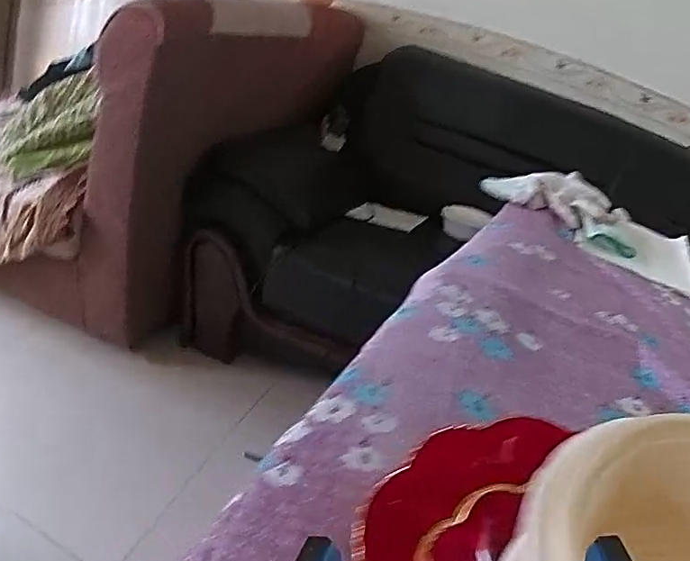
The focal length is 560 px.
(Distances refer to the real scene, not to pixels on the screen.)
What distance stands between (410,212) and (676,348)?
3.972 feet

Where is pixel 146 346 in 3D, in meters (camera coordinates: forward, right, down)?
(1.532, -0.580, 0.163)

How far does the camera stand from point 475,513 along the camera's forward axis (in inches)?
8.63

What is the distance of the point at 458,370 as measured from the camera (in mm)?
349

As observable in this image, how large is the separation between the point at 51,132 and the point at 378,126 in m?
1.09

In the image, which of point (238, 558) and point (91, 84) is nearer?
point (238, 558)

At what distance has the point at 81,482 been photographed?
109.1 cm

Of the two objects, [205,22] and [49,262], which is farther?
[49,262]

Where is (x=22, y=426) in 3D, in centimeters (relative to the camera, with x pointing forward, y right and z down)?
(119.7, -83.4, 30.5)

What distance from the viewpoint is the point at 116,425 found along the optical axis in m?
1.25

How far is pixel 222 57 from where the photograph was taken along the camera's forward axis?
4.141 feet

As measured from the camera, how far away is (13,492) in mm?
1028

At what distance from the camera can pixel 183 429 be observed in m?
1.28

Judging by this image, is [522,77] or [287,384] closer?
[287,384]

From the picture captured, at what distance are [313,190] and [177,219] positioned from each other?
0.37m

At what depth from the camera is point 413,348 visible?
1.206 ft

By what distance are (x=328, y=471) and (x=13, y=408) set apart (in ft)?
4.35
